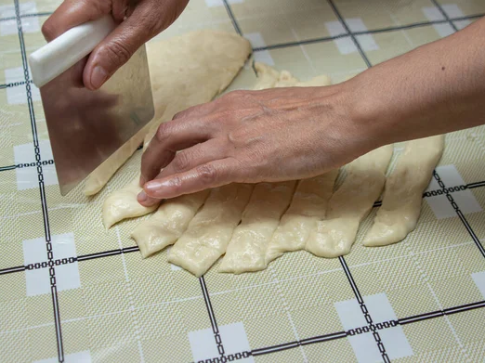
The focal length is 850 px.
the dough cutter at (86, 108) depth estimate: 601 millimeters
